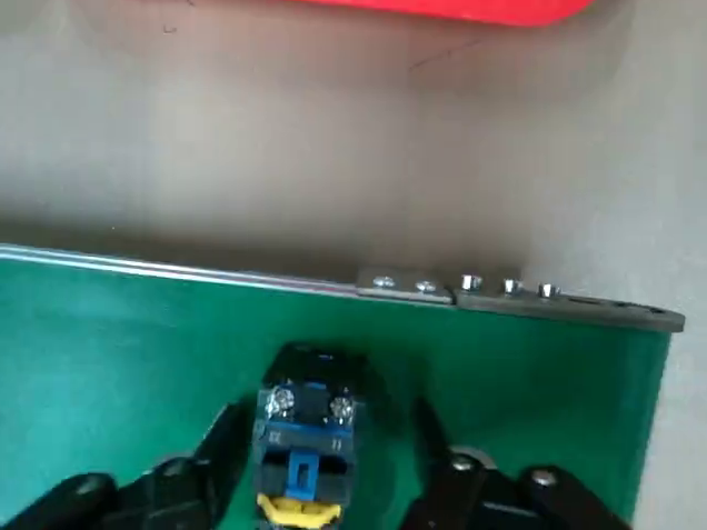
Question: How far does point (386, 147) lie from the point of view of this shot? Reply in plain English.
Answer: Point (386, 147) has a depth from the camera of 20.7 cm.

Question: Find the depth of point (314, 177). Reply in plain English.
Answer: Point (314, 177) sits 21.0 cm from the camera.

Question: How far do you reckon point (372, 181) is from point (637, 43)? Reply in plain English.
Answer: Measured point to point, point (372, 181) and point (637, 43) are 13.8 cm apart.

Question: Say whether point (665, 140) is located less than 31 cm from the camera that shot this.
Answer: yes

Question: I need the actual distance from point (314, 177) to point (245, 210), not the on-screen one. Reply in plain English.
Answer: The Euclidean distance from point (314, 177) to point (245, 210) measures 3.8 cm.

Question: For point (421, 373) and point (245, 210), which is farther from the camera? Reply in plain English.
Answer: Comparing point (421, 373) with point (245, 210), the object at greater depth is point (245, 210).

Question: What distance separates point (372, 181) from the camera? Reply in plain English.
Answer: Point (372, 181) sits 20.9 cm from the camera.

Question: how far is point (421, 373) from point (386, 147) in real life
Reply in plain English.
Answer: Point (386, 147) and point (421, 373) sit about 11.1 cm from each other.

